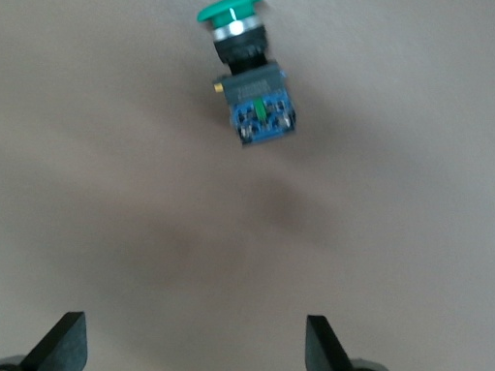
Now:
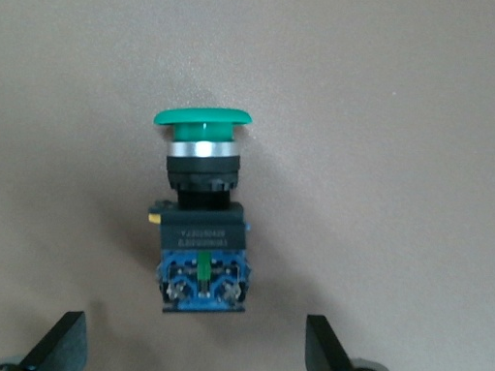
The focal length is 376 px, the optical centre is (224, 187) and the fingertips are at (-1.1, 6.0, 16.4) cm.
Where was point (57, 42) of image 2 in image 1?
out of view
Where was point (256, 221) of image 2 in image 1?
[291, 69]
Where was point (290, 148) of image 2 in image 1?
[302, 4]
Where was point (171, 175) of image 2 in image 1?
[220, 54]
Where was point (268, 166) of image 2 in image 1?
[290, 24]
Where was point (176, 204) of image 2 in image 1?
[230, 74]
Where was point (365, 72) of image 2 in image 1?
out of view
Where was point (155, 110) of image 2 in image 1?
[196, 12]
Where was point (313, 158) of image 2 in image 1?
[322, 5]
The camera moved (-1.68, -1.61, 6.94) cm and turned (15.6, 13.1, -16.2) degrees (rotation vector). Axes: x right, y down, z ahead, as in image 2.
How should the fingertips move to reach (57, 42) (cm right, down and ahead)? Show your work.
Match in image 1: out of view, so can't triangulate
Depth ≈ 16.0 cm
Right of the camera ≈ -7.2 cm
Down from the camera ≈ -6.3 cm
From the fingertips = (right, down, depth) - fingertips = (-7.2, -6.3, 16.0) - (-1.1, 6.0, 16.4) = (-6.1, -12.3, -0.4) cm
Between the fingers? no
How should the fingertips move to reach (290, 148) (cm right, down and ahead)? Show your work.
Match in image 1: (302, 4)
Lens distortion: small
With the camera's turn undone = (302, 4) rotated by (-15.6, -13.1, 16.2) degrees = (242, 135)
Shift in x = 242 - 290 = -48 px
Pixels from centre = 242 - 224 = 18 px
Depth = (focal length * move right - pixels from centre * move ahead) / shift = (376 * (-1.68) - 18 * 6.94) / (-48) = (-631.68 - 124.92) / (-48) = -756.6 / (-48) = 15.8 cm
Right of the camera = (x - centre x) * depth / focal length = (290 - 224) * 15.8 / 376 = 2.8 cm
Down from the camera = (y - centre y) * depth / focal length = (148 - 187) * 15.8 / 376 = -1.6 cm
From the fingertips = (right, down, depth) - fingertips = (2.8, -1.6, 15.8) - (-1.1, 6.0, 16.4) = (3.9, -7.6, -0.6) cm
Between the fingers? no
